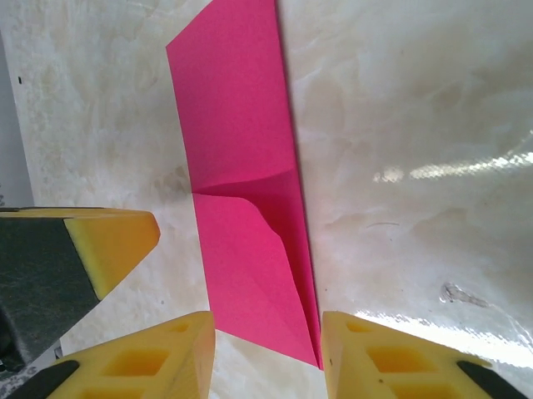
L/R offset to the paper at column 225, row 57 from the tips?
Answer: About 23 mm to the left, I think.
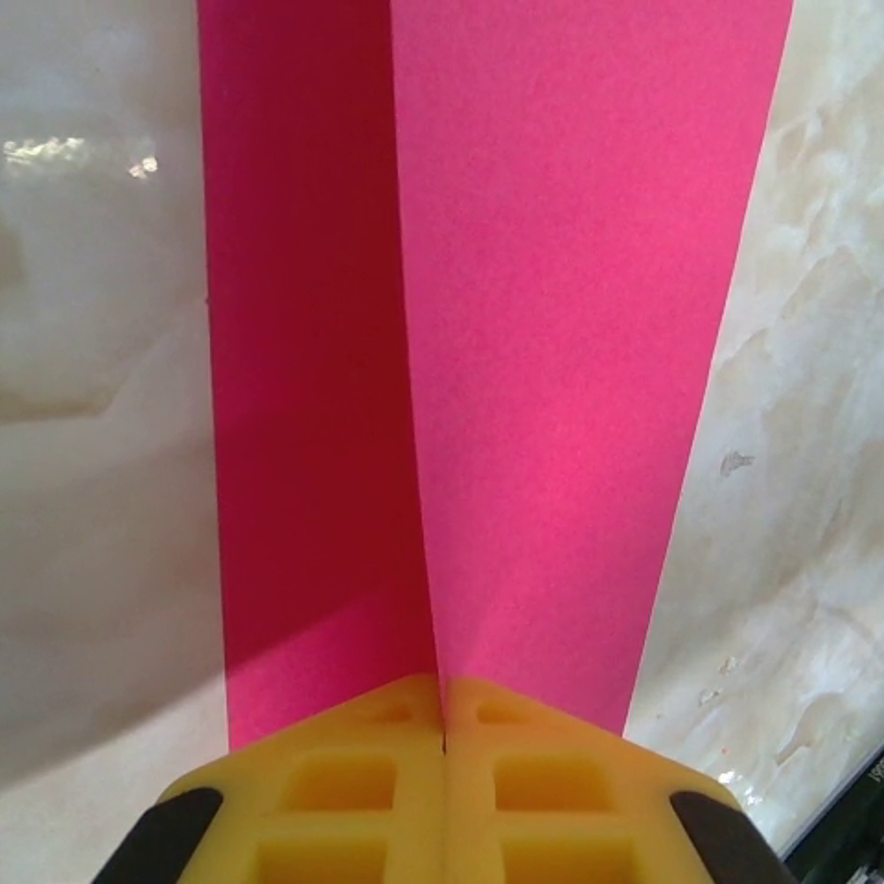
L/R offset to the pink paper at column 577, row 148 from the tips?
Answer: About 19 mm to the right, I think.
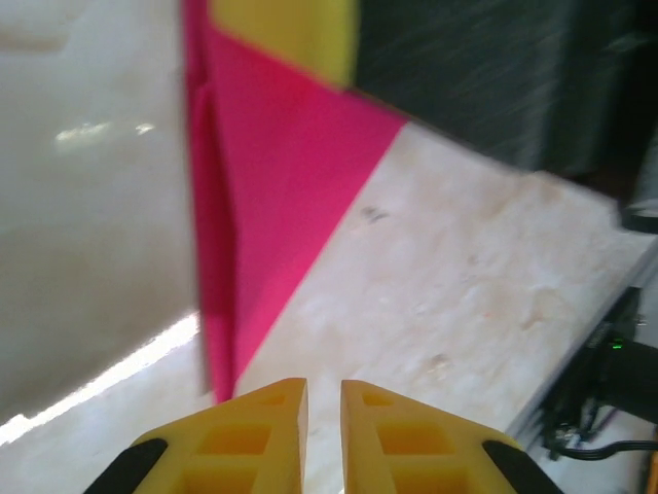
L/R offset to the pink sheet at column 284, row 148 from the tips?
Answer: About 13 mm to the left, I think.
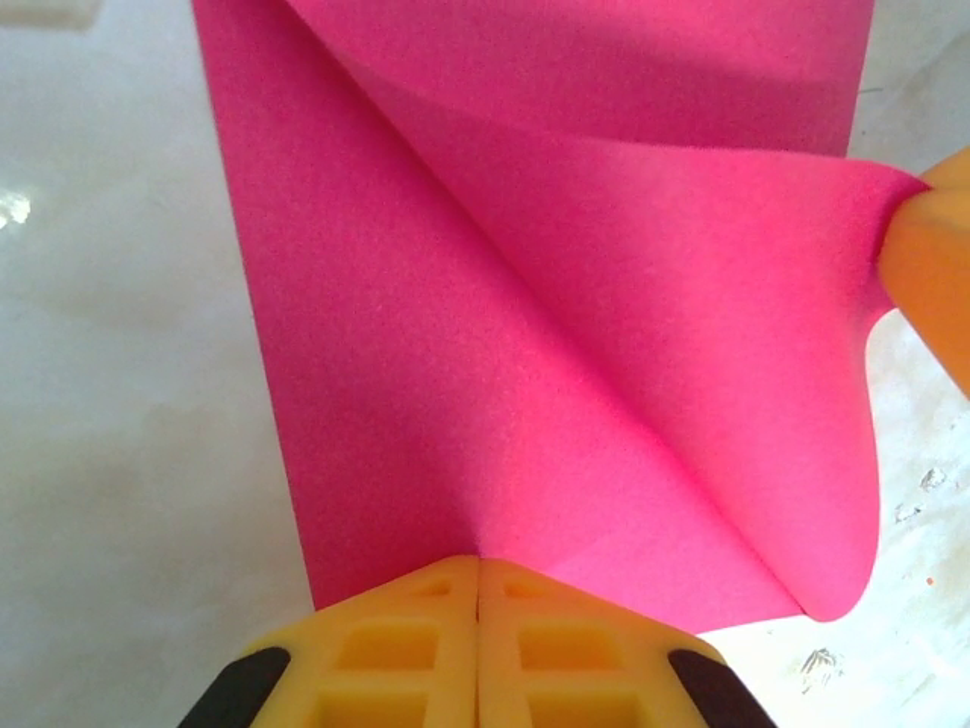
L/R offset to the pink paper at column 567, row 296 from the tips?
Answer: About 12 mm to the right, I think.
